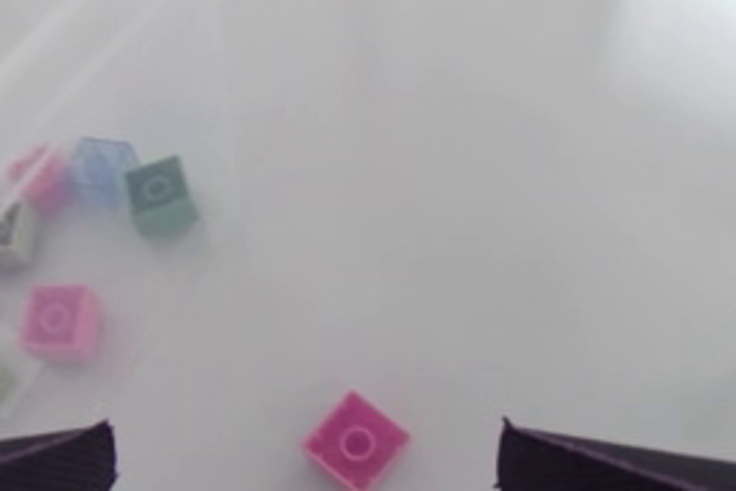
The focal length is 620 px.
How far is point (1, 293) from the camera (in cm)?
18.1
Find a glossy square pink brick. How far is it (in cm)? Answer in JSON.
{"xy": [358, 440], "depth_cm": 24.0}
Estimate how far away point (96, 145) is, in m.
0.19
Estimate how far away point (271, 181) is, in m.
0.33
